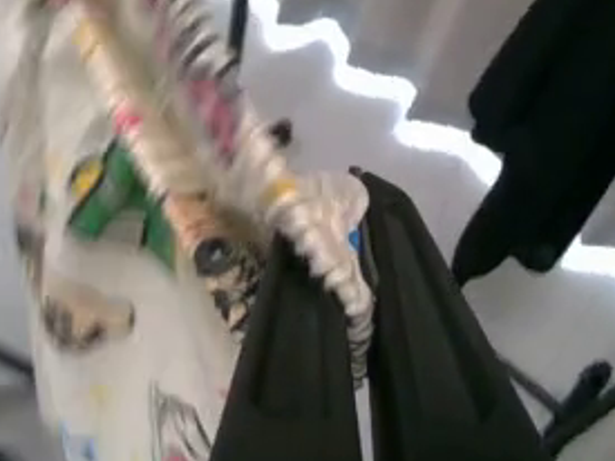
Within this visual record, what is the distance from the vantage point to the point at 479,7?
1378 mm

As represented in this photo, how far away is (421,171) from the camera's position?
144.0 centimetres

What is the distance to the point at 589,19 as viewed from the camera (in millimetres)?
661

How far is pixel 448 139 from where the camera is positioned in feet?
4.92

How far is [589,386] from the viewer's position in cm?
120.7

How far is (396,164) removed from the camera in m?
1.44

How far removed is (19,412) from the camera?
1.01 meters

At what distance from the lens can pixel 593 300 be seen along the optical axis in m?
1.33

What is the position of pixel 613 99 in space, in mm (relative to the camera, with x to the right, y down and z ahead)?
(289, -124, 691)

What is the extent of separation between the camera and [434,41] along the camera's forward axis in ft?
4.89
